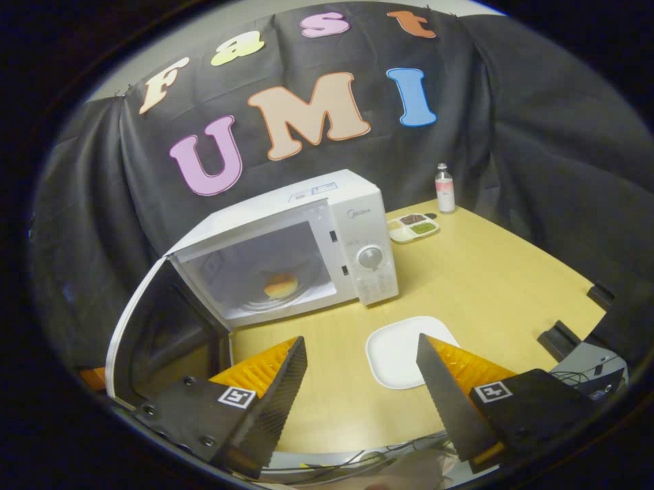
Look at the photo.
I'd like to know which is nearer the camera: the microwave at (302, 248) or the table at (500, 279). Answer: The table.
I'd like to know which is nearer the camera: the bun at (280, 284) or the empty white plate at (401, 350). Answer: The empty white plate.
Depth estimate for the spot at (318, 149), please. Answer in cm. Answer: 66.0 centimetres.
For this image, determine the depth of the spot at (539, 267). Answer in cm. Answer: 30.6 centimetres.
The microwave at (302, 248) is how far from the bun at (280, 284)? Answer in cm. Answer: 17.4 centimetres.
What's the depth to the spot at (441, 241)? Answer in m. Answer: 0.531 metres.
